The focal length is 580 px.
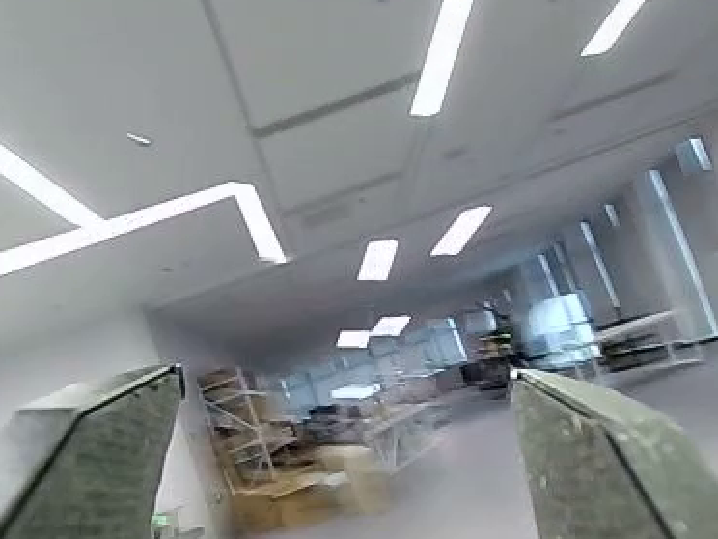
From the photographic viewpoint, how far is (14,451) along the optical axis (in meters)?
0.06

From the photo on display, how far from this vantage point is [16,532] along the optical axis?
5.6cm

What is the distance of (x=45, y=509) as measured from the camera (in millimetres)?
61

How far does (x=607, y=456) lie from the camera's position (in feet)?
0.21

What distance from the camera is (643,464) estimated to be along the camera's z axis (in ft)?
0.20

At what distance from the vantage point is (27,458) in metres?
0.06
